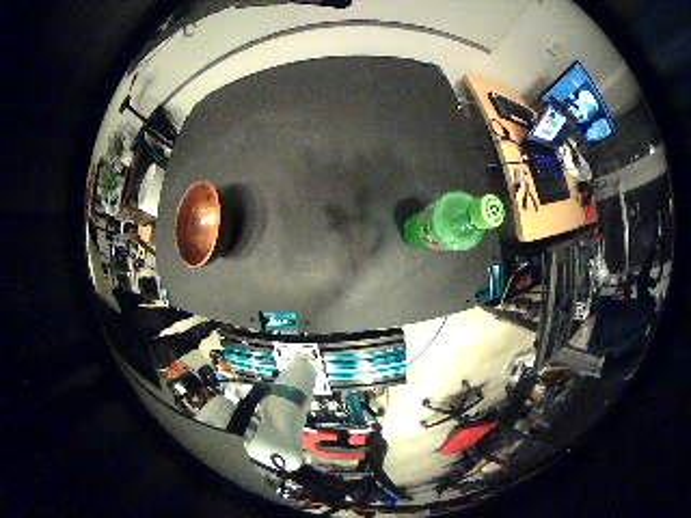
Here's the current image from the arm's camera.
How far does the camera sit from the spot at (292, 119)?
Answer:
38.3 cm
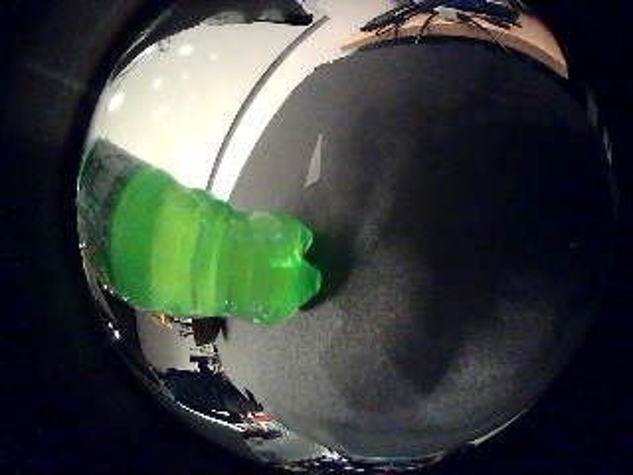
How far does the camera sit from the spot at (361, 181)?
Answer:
9.6 cm
